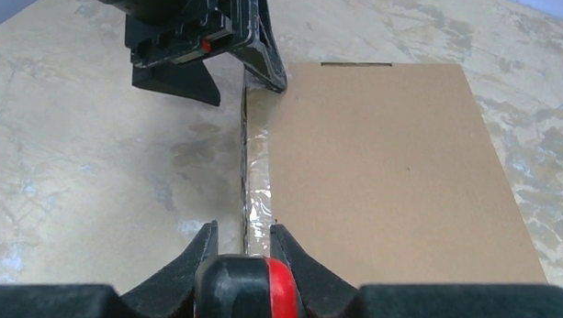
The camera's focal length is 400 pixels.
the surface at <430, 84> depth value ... 33.6 centimetres
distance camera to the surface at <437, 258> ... 25.6 centimetres
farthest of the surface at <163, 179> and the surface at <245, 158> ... the surface at <163, 179>
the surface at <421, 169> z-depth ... 30.0 centimetres
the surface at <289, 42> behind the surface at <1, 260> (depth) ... 14.9 centimetres
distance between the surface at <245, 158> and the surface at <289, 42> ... 19.3 centimetres
